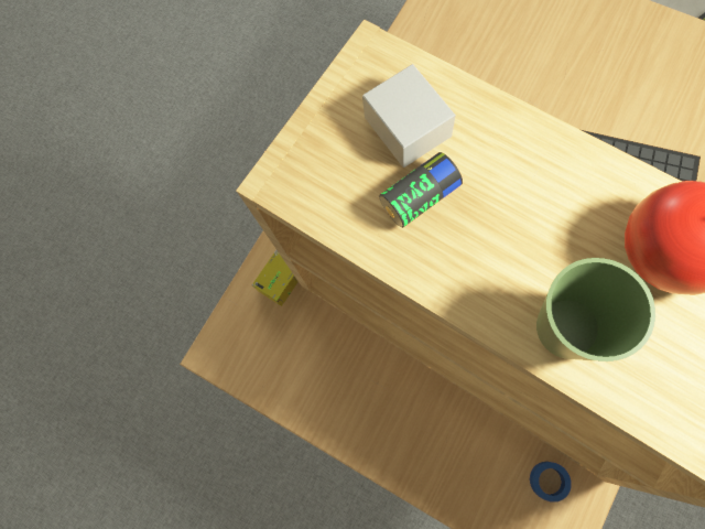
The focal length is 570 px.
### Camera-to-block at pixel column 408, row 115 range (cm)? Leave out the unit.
46.5

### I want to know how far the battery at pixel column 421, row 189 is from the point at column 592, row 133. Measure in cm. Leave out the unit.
51.4

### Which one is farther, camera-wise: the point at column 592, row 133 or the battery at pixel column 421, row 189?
point at column 592, row 133

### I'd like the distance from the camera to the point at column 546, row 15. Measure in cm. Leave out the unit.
92.6

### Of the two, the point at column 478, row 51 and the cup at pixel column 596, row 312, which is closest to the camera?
cup at pixel column 596, row 312

